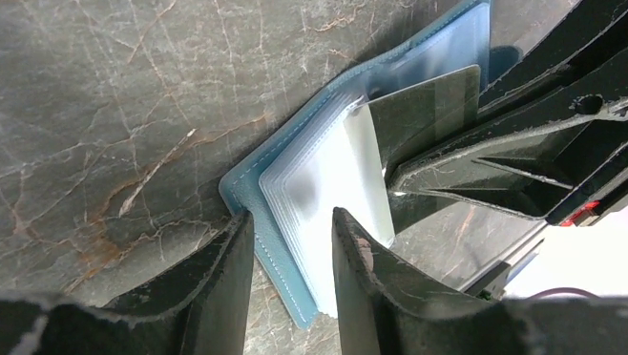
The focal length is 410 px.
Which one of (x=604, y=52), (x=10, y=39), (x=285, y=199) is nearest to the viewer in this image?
(x=10, y=39)

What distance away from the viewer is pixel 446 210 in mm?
304

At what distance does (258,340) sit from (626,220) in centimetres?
60.6

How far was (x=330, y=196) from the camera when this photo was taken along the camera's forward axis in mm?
166

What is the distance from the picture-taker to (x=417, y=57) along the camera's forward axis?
175 millimetres

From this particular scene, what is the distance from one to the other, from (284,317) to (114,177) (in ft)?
0.379

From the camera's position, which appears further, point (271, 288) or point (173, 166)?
point (271, 288)

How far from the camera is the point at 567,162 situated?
7.49 inches

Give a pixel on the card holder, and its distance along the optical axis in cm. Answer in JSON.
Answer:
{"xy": [247, 193], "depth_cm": 14.4}

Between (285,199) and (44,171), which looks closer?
(44,171)

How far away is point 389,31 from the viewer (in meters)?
0.180

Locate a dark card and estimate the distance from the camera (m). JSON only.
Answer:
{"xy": [424, 114], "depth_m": 0.170}

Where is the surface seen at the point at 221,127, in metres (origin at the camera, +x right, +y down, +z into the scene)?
(-0.030, -0.016, 0.132)

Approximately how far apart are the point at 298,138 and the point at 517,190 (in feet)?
0.396

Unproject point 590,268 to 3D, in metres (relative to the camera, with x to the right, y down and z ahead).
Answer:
(0.411, 0.136, 0.632)

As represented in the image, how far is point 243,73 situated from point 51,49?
5.5 centimetres

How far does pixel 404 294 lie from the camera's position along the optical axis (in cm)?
7.6

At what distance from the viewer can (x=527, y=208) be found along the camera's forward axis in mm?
203

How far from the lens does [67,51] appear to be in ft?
0.300
